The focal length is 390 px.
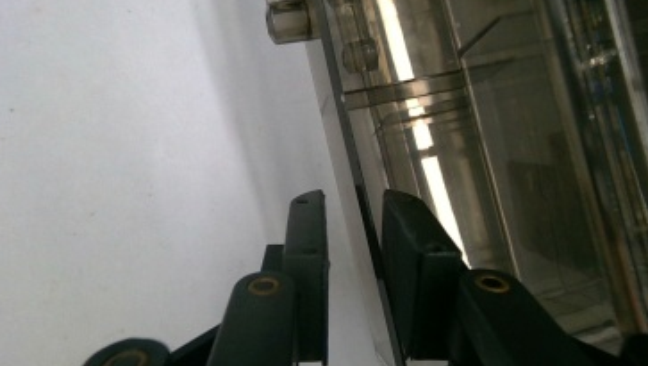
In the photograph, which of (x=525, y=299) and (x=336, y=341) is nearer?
(x=525, y=299)

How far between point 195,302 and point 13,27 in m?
0.127

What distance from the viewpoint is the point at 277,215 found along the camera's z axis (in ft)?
0.509

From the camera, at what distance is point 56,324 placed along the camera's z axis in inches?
5.68

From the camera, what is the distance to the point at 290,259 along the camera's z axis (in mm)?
75

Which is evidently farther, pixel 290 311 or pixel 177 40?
pixel 177 40

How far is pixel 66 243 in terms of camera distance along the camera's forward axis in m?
0.147

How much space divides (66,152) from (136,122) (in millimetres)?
29

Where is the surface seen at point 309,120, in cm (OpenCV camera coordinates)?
(-0.6, -2.5, 15.9)

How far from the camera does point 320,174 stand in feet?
0.517

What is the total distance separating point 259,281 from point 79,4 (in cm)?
14.7

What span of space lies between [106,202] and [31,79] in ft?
0.182

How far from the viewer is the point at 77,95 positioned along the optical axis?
150 millimetres

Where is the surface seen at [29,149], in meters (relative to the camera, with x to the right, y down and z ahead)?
(-0.113, -0.013, 0.147)

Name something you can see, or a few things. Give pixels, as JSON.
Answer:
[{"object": "thin clear panel", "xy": [363, 202]}]

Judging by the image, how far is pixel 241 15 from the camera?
0.159 metres

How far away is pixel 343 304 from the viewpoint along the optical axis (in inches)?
6.10
